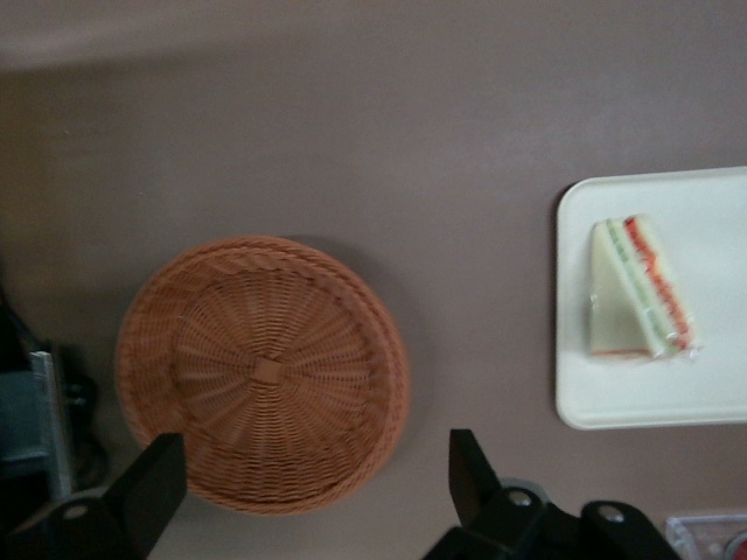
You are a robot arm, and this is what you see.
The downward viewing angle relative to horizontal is 79°.
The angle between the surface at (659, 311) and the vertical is 80°.
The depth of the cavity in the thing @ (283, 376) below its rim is 4.5 cm.
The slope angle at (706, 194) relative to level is 1°.
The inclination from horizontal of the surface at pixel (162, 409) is 58°.
